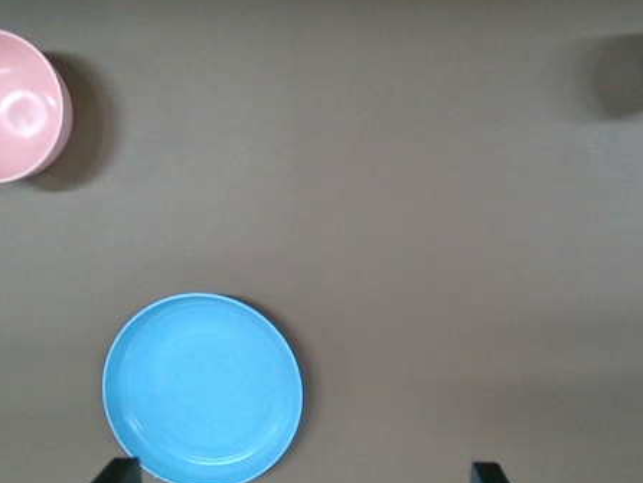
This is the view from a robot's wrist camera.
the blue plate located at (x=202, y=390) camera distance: 56.2 centimeters.
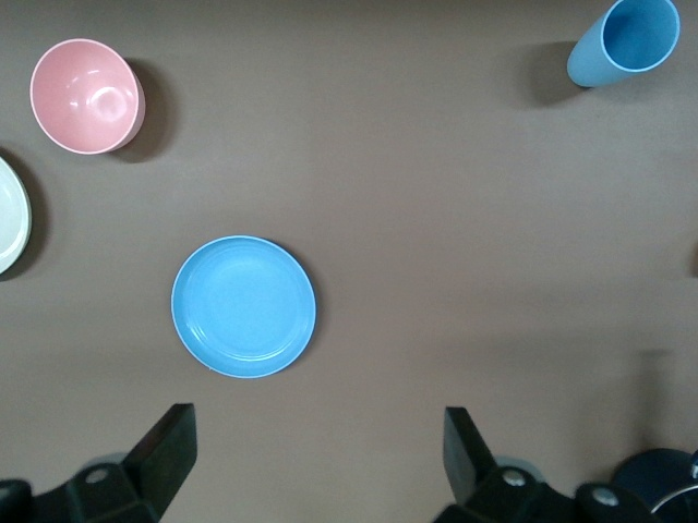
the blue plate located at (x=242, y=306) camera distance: 58.9 centimeters.
